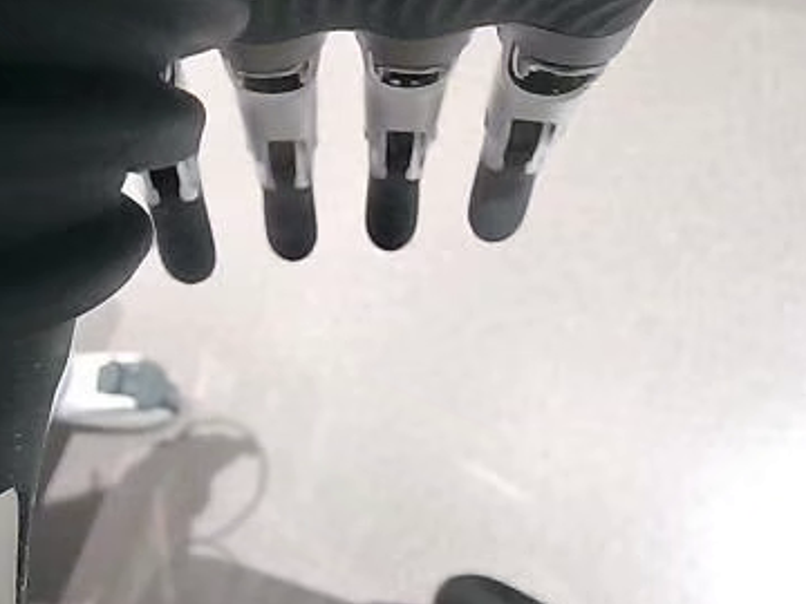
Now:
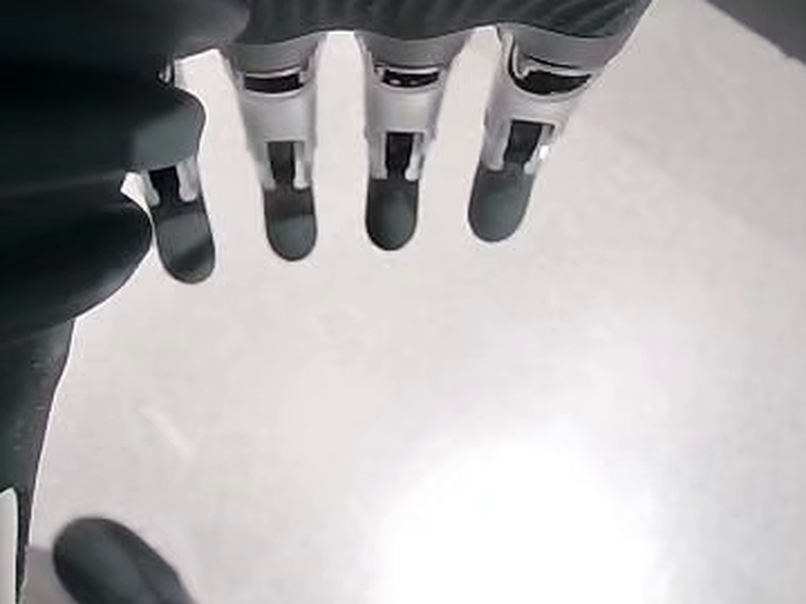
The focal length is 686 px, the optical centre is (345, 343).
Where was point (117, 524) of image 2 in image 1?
[489, 579]
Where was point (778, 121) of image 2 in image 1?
out of view
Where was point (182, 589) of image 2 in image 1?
out of view
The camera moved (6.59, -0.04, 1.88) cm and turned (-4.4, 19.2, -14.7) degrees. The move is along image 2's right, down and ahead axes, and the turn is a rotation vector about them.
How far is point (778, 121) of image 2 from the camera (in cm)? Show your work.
In image 1: out of view, so can't triangulate
Depth: about 67.0 cm
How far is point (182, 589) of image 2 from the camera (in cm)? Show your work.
In image 1: out of view, so can't triangulate
Depth: about 57.6 cm
